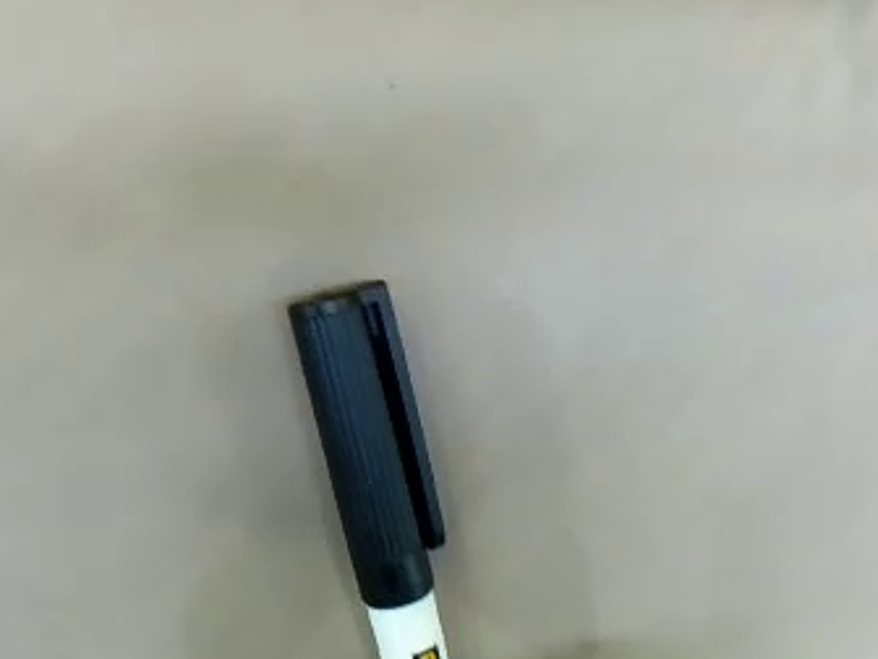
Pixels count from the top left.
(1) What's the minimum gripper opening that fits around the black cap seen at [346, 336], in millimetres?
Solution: 15mm.
